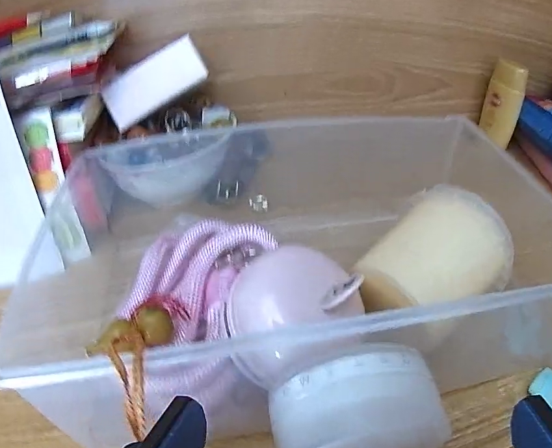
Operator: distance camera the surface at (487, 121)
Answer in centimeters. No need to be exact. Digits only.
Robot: 37
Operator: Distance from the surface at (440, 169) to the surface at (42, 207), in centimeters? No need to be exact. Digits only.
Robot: 28
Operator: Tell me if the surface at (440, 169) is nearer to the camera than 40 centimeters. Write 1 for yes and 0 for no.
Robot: 1
